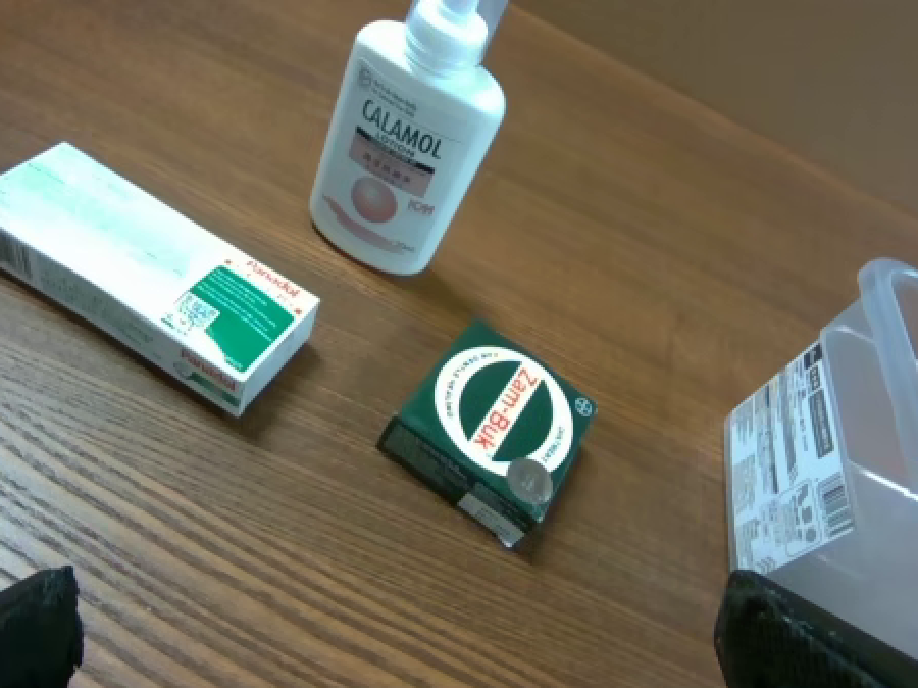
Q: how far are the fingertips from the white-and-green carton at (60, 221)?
About 201 mm.
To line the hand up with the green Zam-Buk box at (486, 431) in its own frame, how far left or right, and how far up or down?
The alignment correction needed for the green Zam-Buk box at (486, 431) in the gripper frame is 30 mm to the right and 54 mm down.
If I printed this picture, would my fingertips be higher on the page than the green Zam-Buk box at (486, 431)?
No.
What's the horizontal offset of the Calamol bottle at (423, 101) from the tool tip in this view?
I'd say 7 mm to the right.
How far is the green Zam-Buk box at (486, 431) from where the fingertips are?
The green Zam-Buk box at (486, 431) is 148 mm away.
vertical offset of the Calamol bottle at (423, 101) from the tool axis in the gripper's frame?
Offset is 54 mm up.
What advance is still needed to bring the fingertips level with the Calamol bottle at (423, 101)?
Estimated 187 mm.
